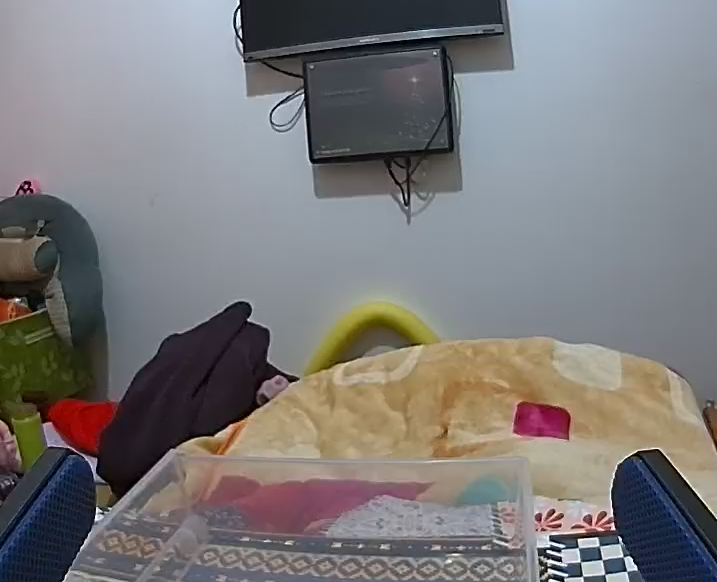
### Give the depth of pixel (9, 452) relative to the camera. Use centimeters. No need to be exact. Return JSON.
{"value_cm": 110}

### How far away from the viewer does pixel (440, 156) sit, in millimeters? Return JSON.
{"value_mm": 1668}

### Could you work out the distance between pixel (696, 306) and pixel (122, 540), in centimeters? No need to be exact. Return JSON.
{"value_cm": 169}

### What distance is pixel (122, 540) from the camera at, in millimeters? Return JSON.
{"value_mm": 351}

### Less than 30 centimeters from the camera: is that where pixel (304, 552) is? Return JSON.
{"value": false}

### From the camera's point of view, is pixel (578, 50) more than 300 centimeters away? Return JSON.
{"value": false}

